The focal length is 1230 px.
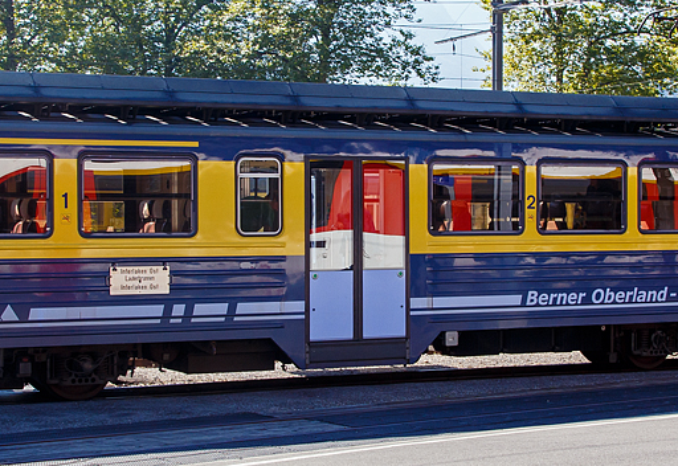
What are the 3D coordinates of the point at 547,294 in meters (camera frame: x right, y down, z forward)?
(2.67, 0.78, 16.15)

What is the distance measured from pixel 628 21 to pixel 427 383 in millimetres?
25111

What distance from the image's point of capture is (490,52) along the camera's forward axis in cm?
3095

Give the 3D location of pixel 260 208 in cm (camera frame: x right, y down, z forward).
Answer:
(-93, -29, 1449)

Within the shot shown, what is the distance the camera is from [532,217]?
16072 mm

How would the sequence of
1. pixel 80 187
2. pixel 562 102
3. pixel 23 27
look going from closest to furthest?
pixel 80 187 → pixel 562 102 → pixel 23 27

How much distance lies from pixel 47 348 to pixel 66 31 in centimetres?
2272

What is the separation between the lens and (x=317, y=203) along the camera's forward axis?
48.6 ft

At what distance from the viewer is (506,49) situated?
40.4 metres

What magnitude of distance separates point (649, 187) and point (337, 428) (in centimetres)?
670

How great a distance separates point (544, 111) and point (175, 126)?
5237 millimetres

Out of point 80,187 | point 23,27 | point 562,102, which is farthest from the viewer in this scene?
point 23,27

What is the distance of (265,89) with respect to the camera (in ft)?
48.9

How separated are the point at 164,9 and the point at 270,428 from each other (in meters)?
28.2

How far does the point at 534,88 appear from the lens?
38.8 meters

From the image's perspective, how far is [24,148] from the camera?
13.3 metres

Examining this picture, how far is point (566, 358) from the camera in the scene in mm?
19067

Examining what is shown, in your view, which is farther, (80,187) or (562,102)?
(562,102)

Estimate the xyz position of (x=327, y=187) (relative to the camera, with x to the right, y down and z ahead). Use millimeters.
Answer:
(-139, -553, 14859)

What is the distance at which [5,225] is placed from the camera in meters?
13.3

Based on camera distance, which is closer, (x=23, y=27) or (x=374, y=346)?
(x=374, y=346)

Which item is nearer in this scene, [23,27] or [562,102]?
[562,102]

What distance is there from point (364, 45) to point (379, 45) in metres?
0.50
